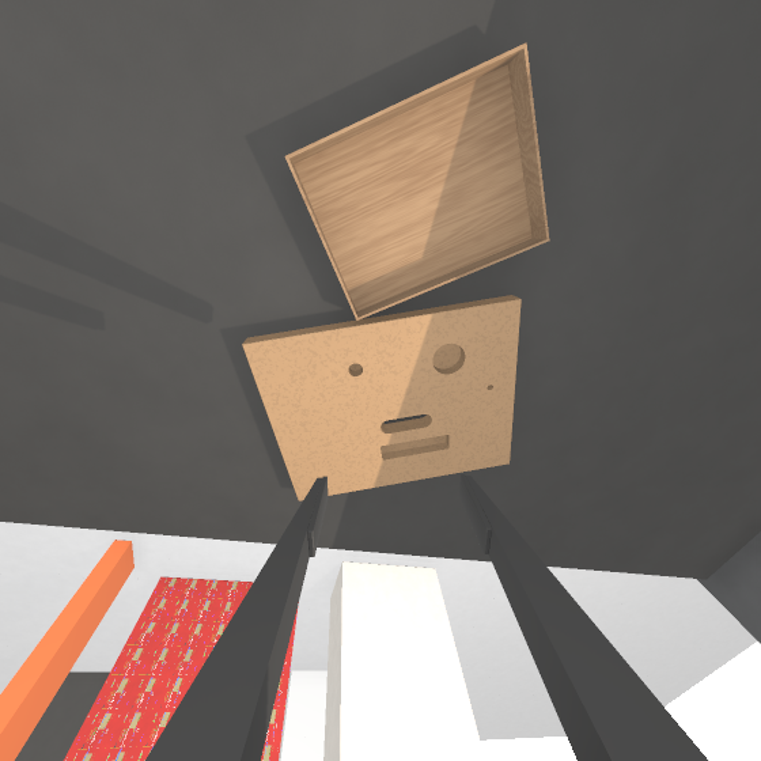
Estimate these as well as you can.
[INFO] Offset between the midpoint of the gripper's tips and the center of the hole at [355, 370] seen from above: 2.7 centimeters
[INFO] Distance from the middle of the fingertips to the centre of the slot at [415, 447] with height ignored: 7.2 centimeters
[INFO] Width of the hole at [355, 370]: 1.2 centimeters
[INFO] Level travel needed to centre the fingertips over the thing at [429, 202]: 14.3 centimeters
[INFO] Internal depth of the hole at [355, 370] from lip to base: 1.2 centimeters
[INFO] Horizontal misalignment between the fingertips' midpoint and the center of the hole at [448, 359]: 6.6 centimeters
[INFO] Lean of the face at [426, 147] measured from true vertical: 90°
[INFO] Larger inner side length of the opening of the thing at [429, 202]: 14.3 centimeters
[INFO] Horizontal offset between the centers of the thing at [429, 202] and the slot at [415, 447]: 20.1 centimeters
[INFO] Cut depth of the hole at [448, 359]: 1.1 centimeters
